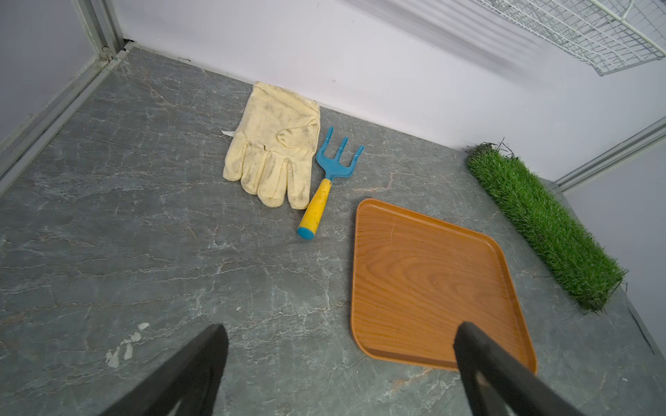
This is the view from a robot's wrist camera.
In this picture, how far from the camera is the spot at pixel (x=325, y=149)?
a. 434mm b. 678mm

a

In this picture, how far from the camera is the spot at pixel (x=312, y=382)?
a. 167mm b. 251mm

b

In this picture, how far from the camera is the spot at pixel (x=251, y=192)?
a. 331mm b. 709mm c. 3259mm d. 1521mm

a

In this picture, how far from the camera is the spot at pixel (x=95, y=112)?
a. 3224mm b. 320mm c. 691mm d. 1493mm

b

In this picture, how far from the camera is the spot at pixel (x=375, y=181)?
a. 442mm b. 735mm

a

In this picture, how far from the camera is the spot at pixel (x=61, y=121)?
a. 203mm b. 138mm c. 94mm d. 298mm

d

